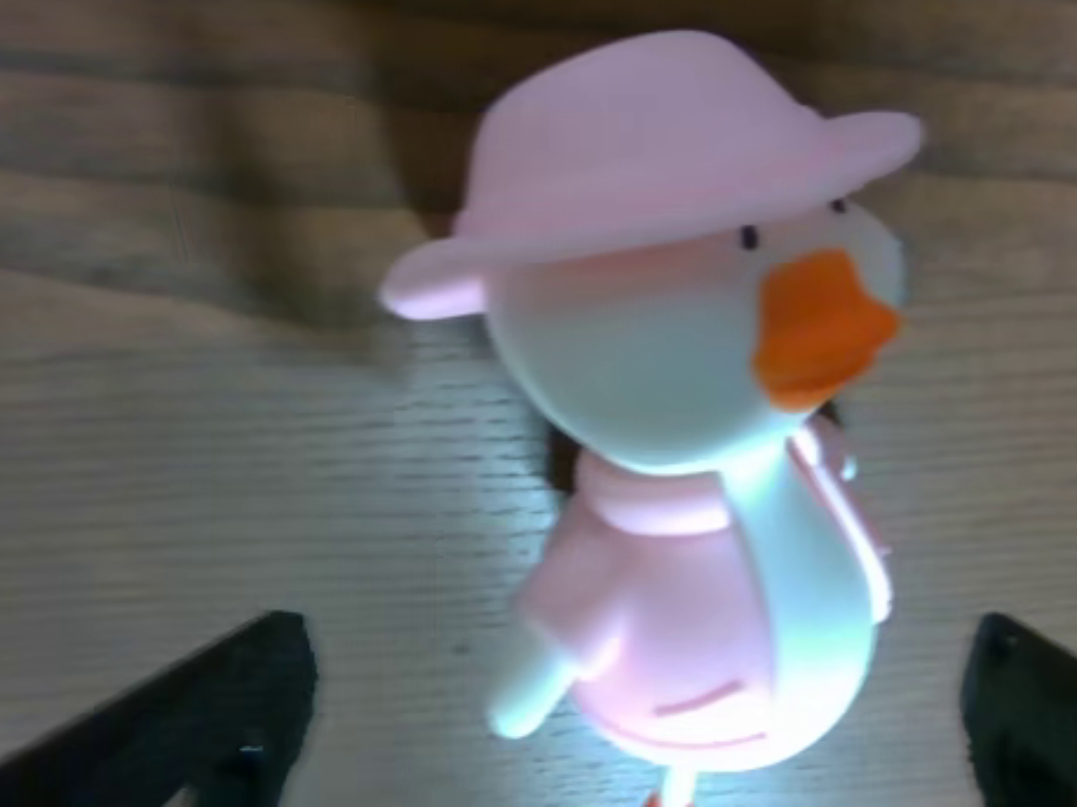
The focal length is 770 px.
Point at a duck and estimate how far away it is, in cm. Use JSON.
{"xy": [669, 259], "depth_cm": 7.7}
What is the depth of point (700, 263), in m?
0.077
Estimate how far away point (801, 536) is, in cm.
10.3
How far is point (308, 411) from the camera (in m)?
0.133
